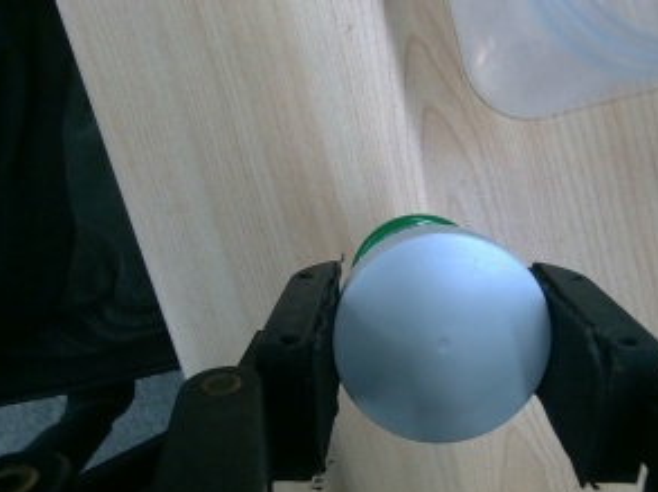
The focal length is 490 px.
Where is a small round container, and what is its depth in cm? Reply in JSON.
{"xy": [443, 324], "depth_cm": 8.3}
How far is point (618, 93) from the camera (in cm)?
20.7
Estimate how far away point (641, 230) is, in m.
0.215
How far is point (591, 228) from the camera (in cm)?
21.4
